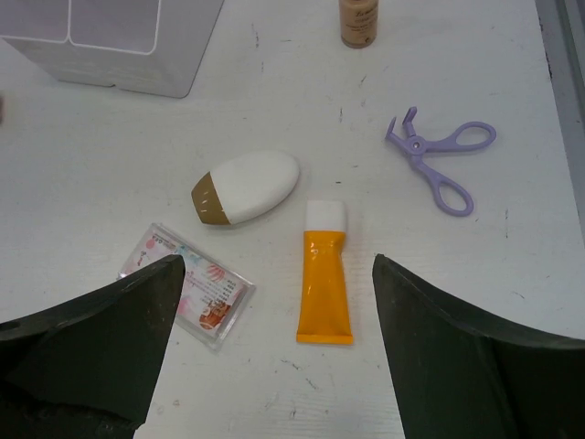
- sideways offset the purple eyelash curler near [417, 145] vs gripper
- About 11.3 cm right, I think.
- Looking at the image, how far left or right of the fingertips is the orange tube near [326, 284]?
- Maybe 3.3 cm right.
- How far ahead along the tool axis is the purple eyelash curler near [417, 145] from the TCP?
- 16.8 cm.
